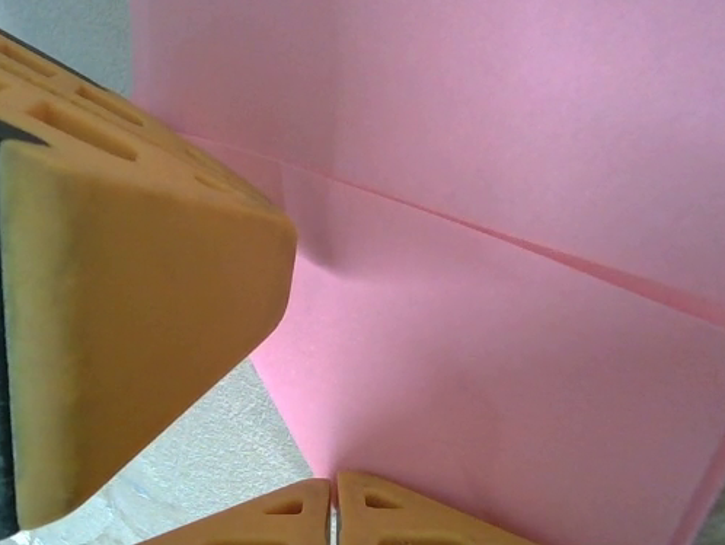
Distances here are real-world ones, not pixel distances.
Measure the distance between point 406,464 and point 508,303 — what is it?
0.031 metres

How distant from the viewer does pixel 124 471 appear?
14.4 centimetres

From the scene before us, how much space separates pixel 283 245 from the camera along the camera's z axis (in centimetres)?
7.2

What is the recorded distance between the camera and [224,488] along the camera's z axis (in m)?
0.116

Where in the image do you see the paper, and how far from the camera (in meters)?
(526,241), 0.064 meters

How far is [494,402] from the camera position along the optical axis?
72 mm

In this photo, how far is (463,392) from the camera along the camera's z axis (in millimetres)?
74

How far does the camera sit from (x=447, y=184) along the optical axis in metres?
0.068

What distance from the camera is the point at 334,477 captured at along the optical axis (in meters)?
0.094

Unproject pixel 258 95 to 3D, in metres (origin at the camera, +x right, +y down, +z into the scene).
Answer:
(-0.015, -0.025, 0.082)

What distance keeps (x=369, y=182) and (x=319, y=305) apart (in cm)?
2.1

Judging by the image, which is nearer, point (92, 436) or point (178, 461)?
point (92, 436)

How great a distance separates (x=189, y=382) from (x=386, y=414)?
0.032 metres

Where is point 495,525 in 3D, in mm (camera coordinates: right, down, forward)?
(18, 34, 77)

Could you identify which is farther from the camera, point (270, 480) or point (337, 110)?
point (270, 480)

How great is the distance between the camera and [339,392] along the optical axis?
8.8cm

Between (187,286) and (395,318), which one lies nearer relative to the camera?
(187,286)
